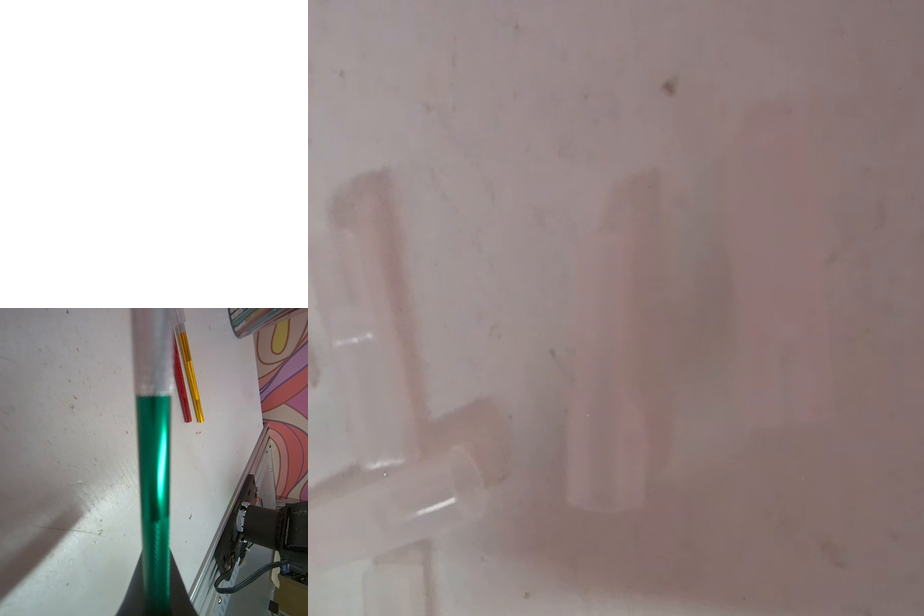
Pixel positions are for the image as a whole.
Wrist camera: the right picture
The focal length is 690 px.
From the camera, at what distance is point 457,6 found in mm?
123

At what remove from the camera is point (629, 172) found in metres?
0.121

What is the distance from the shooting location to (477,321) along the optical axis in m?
0.123

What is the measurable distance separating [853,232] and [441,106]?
0.229 ft

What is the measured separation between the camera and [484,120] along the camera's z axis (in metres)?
0.123

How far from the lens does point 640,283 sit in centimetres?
12.1

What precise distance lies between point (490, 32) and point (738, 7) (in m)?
0.039

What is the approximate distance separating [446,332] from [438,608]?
50 millimetres

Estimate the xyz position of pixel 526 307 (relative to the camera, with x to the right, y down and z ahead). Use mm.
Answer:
(-17, 0, 122)

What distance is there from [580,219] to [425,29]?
42 millimetres

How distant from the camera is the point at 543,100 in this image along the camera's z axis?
0.122 m

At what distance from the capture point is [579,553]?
122 mm

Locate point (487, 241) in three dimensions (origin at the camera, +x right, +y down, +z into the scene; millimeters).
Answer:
(-24, -11, 123)

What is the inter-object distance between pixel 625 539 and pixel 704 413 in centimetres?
2.5

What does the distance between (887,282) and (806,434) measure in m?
0.025

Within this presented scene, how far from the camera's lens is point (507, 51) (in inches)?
4.81

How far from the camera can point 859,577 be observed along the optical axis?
11.9 cm

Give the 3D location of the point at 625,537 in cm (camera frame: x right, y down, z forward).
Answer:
(0.1, 3.8, 12.1)
